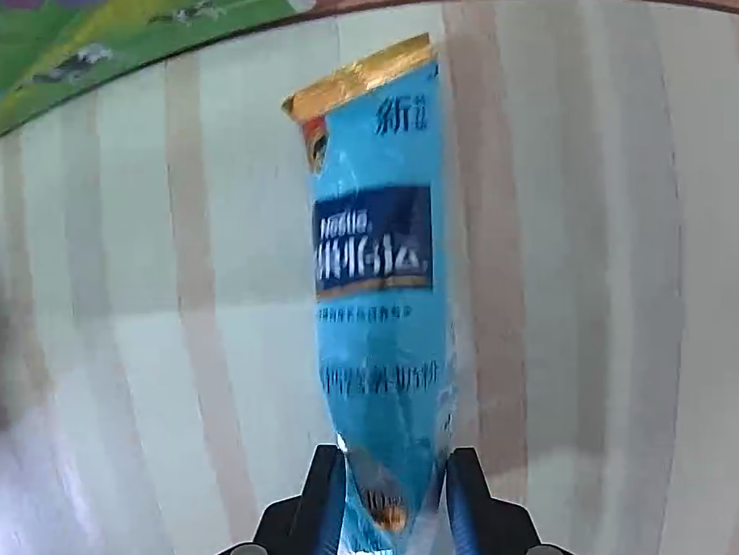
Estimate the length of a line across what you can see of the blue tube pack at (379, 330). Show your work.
Physical size ≈ 2.8 cm
Edge pixels: (317, 334), (449, 326)
Apparent size = √((449 - 317)² + (334 - 326)²) = 132 px
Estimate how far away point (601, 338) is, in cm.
10.0
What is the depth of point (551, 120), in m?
0.09
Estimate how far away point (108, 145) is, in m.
0.11
